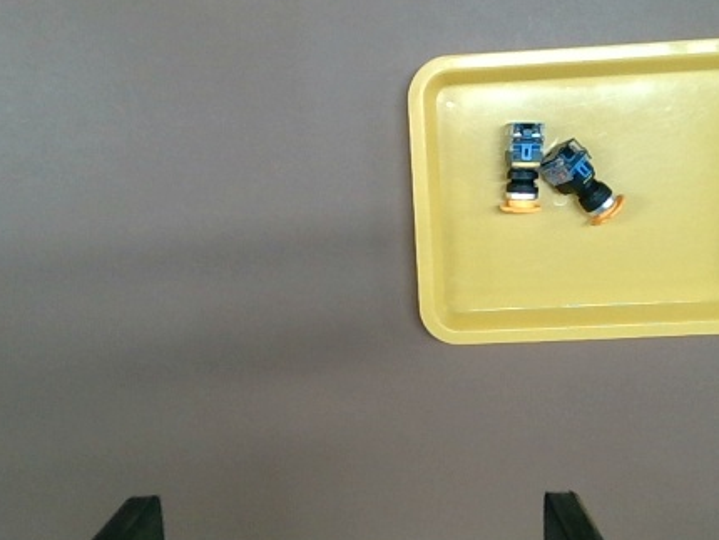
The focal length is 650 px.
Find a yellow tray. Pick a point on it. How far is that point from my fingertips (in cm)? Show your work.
Where the fingertips would meet: pixel (354, 505), depth ≈ 16.4 cm
Yellow tray: pixel (661, 268), depth ≈ 61.7 cm
Forward = object depth − fingertip depth = 61.7 − 16.4 = 45.3 cm
Right of the fingertips ≈ 26.4 cm
Down from the fingertips ≈ -6.2 cm
Total distance = √(forward² + right² + down²) = √(45.3² + 26.4² + (-6.2)²) = 52.8 cm
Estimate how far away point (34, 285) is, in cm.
65.8
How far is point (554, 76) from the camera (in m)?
0.58
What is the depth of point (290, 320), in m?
0.65
